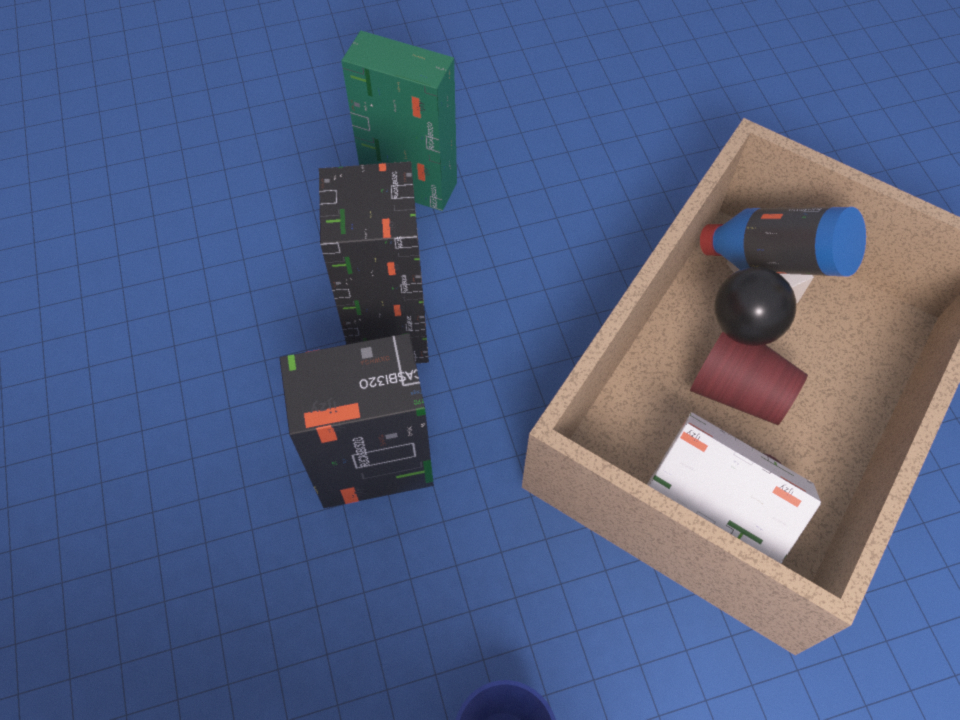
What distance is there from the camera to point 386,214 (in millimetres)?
670

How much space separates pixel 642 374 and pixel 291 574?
14.26 inches

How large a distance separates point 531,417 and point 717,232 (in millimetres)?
244

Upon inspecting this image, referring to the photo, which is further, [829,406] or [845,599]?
[829,406]

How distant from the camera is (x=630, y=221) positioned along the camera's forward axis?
3.015ft

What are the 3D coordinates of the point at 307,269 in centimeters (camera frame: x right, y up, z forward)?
(-17.2, 9.0, 88.8)

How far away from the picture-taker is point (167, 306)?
86.7 cm

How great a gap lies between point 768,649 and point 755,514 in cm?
12.5

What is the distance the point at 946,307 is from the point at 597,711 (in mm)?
502

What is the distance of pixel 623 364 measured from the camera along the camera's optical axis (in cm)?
83.8

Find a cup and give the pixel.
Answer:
(750,379)

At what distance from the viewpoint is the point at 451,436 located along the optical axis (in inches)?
31.72

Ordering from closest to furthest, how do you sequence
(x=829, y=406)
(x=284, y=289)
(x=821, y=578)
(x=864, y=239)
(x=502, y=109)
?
(x=821, y=578)
(x=864, y=239)
(x=829, y=406)
(x=284, y=289)
(x=502, y=109)

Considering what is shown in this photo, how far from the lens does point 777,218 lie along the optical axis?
77.1 centimetres

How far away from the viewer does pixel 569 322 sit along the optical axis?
2.829 feet

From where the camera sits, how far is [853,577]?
2.061 feet

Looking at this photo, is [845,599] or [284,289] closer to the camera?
[845,599]

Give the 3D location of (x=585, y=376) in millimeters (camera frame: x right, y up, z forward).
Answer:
(83, -13, 701)
